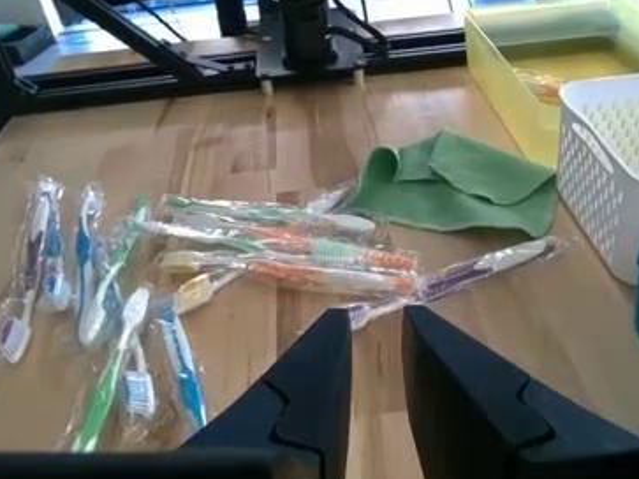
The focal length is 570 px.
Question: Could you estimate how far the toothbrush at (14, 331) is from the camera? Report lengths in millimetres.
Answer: 380 mm

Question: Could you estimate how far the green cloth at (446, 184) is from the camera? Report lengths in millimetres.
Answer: 475 mm

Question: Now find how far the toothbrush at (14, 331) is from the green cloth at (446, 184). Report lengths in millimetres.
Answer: 339 mm

